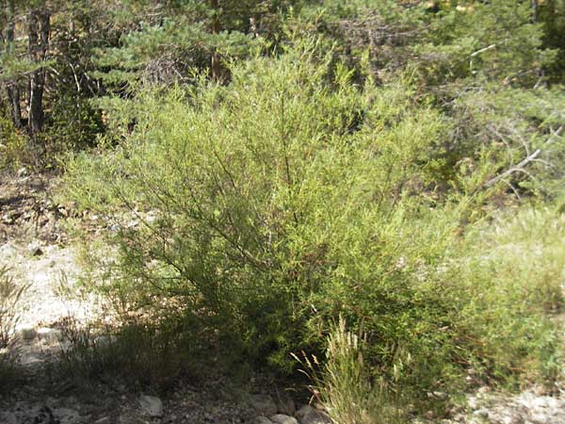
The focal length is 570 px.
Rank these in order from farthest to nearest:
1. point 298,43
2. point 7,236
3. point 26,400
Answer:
1. point 7,236
2. point 298,43
3. point 26,400

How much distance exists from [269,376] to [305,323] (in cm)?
78

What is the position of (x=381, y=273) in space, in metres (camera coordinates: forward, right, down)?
(3.82, 0.66, 0.41)

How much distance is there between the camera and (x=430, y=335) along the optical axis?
413 cm

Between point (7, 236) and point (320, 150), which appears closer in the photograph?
point (320, 150)

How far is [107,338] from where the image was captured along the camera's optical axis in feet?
14.1

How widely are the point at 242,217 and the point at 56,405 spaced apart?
5.51 ft

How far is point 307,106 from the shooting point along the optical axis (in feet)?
13.4

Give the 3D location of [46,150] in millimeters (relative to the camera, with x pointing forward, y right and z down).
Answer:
(9188, -3777, -988)

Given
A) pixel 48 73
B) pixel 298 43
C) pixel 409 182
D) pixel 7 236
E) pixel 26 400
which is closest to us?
pixel 26 400

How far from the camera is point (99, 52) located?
8266mm

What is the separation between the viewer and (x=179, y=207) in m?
4.17

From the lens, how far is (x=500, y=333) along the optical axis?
409 cm

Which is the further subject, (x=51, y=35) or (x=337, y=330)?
(x=51, y=35)

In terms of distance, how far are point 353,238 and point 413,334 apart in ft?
2.73

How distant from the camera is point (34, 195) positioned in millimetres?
8531

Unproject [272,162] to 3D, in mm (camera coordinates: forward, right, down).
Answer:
(4176, -72, -360)

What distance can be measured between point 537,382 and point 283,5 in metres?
6.25

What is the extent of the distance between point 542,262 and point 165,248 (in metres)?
3.67

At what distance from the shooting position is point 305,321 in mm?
4043

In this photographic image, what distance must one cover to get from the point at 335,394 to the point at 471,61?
712 centimetres

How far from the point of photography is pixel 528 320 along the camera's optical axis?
423 cm
